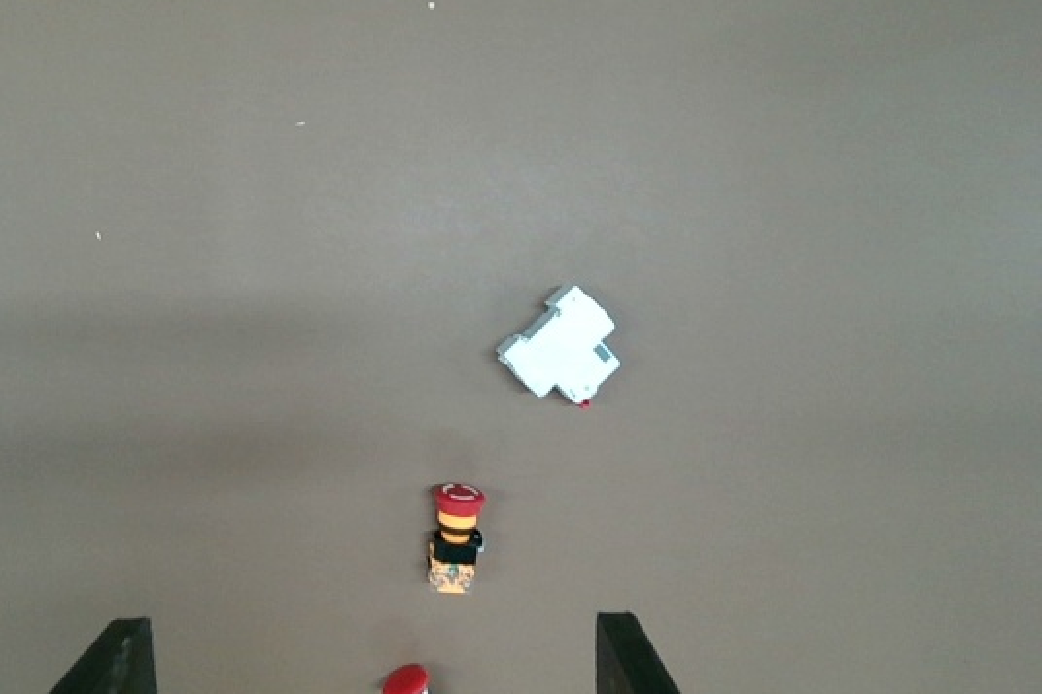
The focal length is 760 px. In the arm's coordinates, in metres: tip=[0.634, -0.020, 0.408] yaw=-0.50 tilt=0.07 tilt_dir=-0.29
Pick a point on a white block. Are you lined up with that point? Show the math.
White block: pixel (560, 345)
Where the gripper would land: (370, 379)
Offset right in the image ≈ 0.137 m
Offset up in the image ≈ 0.026 m
Image right, in the arm's axes = (cos(yaw), sin(yaw)) = (cos(-0.50), sin(-0.50)) = (0.878, -0.479)
Image up, in the arm's axes = (-sin(yaw), cos(yaw)) = (0.479, 0.878)
Move = offset right × image right + offset up × image up = 0.137 × (0.878, -0.479) + 0.026 × (0.479, 0.878) = (0.133, -0.043) m
Target = tip + move = (0.634, -0.020) + (0.133, -0.043) = (0.767, -0.063) m
Length of the move = √(0.133² + (-0.043)²) = 0.140 m
Lined up (within 0.02 m)? 0.140 ≥ 0.02, so no
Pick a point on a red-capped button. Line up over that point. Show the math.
Red-capped button: pixel (455, 535)
Where the gripper would land: (370, 379)
Offset right in the image ≈ 0.062 m
Offset up in the image ≈ -0.117 m
Image right, in the arm's axes = (cos(yaw), sin(yaw)) = (cos(-0.50), sin(-0.50)) = (0.878, -0.479)
Image up, in the arm's axes = (-sin(yaw), cos(yaw)) = (0.479, 0.878)
Move = offset right × image right + offset up × image up = 0.062 × (0.878, -0.479) + (-0.117) × (0.479, 0.878) = (-0.002, -0.132) m
Target = tip + move = (0.634, -0.020) + (-0.002, -0.132) = (0.632, -0.152) m
Length of the move = √((-0.002)² + (-0.132)²) = 0.132 m
Already lined up (within 0.02 m)? 0.132 ≥ 0.02, so no
